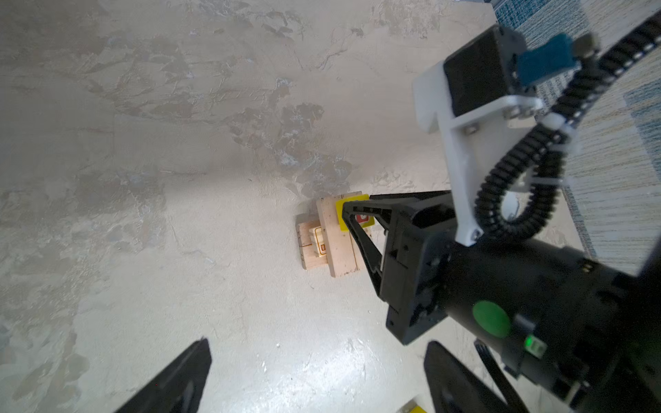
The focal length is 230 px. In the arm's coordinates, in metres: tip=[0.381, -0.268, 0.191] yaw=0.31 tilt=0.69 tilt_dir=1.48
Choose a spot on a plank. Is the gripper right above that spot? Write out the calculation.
Plank: pixel (343, 253)
Going straight down, the gripper lands at: (267, 273)
Gap right in the picture ≈ 0.068 m
Gap up in the picture ≈ 0.022 m
Picture right, in the arm's axes = (cos(yaw), sin(yaw)) = (cos(0.31), sin(0.31)) = (0.952, 0.305)
Picture up, in the arm's axes = (-sin(yaw), cos(yaw)) = (-0.305, 0.952)
Move = gap right × picture right + gap up × picture up = 0.068 × (0.952, 0.305) + 0.022 × (-0.305, 0.952) = (0.058, 0.042) m
Goal = tip + move = (0.381, -0.268) + (0.058, 0.042) = (0.439, -0.226) m
Length of the move = √(0.058² + 0.042²) = 0.072 m
Lined up (within 0.02 m)? 0.072 ≥ 0.02, so no
